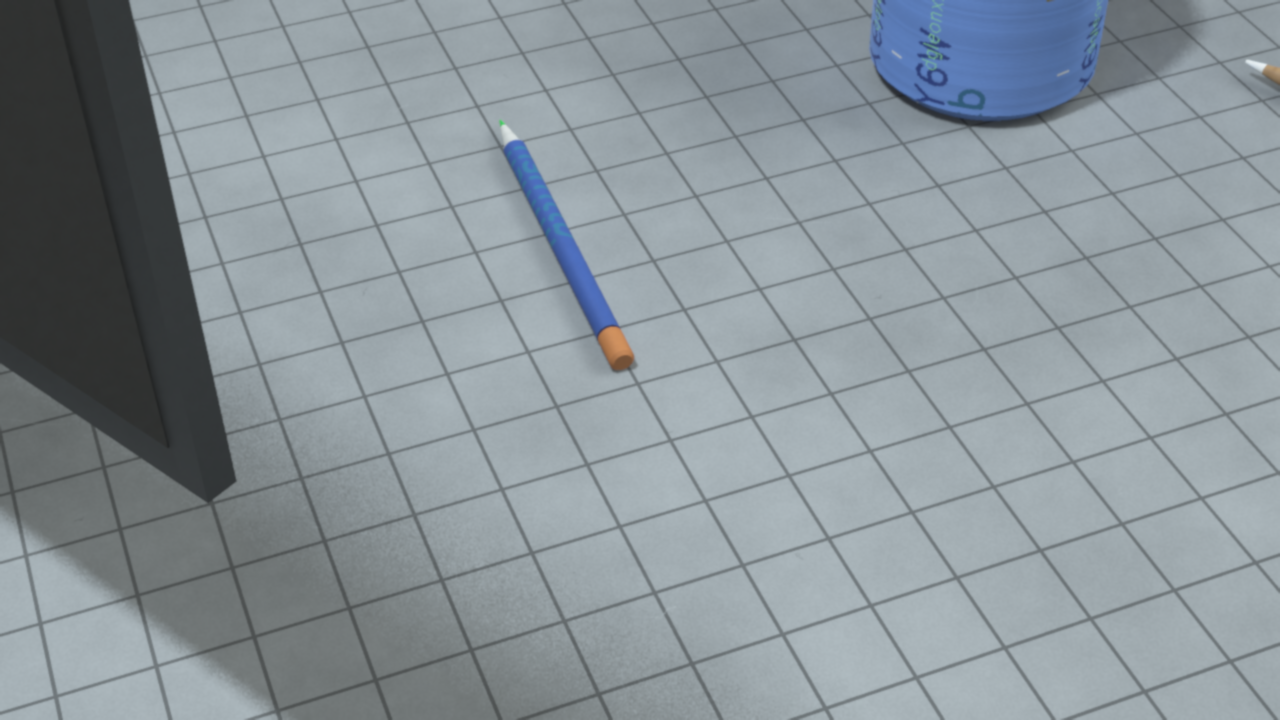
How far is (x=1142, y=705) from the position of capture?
0.45 meters

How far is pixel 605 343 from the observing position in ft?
1.77

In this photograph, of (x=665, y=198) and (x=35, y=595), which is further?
(x=665, y=198)

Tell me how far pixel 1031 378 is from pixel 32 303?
0.28m

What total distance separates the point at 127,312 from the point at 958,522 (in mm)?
228

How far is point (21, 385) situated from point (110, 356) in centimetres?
16.7

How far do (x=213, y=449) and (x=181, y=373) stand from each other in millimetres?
24

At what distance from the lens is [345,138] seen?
62.3 centimetres

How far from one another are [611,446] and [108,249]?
189mm

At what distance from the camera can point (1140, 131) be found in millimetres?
621

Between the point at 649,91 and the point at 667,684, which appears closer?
the point at 667,684

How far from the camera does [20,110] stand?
0.35 metres

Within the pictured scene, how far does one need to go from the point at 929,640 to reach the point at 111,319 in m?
0.21

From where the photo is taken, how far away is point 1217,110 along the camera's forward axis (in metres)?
0.63

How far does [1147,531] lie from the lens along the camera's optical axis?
49.3 centimetres

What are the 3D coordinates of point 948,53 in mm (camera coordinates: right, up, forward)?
(98, 98, 607)

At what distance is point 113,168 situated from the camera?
0.34 meters

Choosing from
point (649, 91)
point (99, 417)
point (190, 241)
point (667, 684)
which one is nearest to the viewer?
point (99, 417)

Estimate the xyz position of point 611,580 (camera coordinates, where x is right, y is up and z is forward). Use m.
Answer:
(-0.007, -0.056, 0.483)

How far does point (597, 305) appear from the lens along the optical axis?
1.803 ft

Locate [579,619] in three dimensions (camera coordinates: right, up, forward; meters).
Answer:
(-0.015, -0.065, 0.474)

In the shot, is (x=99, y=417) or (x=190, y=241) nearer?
(x=99, y=417)

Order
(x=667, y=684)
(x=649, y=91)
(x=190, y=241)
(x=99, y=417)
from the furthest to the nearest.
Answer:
(x=649, y=91) → (x=190, y=241) → (x=667, y=684) → (x=99, y=417)
